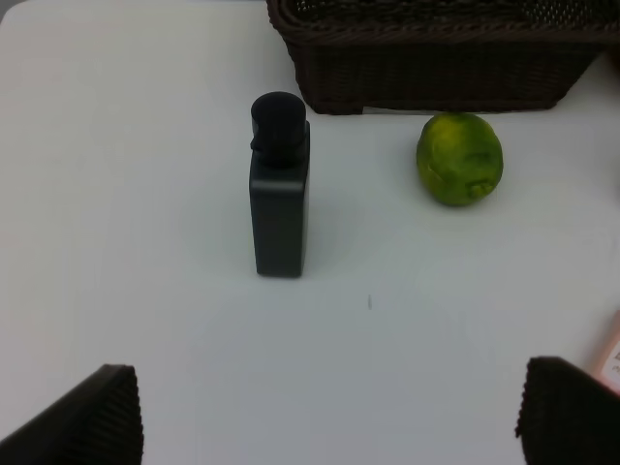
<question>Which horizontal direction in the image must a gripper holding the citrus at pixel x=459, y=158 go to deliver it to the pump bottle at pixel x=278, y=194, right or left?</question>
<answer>left</answer>
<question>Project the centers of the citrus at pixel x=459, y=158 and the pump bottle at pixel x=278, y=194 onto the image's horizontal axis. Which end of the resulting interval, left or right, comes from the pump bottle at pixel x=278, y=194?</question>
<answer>left</answer>
